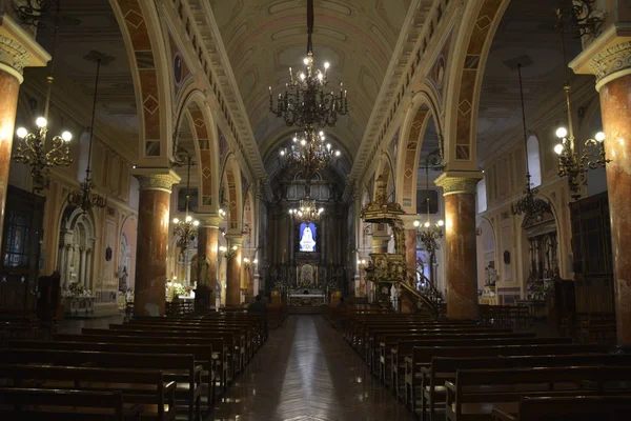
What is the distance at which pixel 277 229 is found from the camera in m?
39.2

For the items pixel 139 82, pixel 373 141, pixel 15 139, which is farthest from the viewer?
pixel 373 141

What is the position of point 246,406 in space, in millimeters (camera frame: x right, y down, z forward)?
(-742, 2112, 5359)

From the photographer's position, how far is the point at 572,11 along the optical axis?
604 centimetres

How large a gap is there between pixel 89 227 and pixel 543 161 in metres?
16.7

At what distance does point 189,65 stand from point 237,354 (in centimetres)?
793

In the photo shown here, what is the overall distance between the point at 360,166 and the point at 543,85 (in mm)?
12472

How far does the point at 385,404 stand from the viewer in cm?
547

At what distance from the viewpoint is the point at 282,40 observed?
711 inches

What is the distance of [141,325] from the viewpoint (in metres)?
7.55

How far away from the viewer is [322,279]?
3744 cm

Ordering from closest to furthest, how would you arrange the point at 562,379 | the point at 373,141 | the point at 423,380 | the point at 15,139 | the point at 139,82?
the point at 562,379 → the point at 423,380 → the point at 139,82 → the point at 15,139 → the point at 373,141

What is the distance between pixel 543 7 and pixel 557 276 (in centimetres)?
754

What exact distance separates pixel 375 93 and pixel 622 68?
14256 millimetres

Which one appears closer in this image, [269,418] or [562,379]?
[562,379]

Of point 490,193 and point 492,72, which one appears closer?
point 492,72

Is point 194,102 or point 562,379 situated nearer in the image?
point 562,379

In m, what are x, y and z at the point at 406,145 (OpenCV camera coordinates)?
(2.99, -2.13, 16.38)

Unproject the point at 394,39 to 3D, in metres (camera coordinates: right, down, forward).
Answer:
(2.41, -5.19, 15.10)

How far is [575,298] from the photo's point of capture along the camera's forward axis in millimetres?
14727

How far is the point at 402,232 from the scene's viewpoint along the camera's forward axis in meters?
15.6

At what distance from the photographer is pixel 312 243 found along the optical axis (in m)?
39.0

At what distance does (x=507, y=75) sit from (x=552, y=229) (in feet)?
18.1
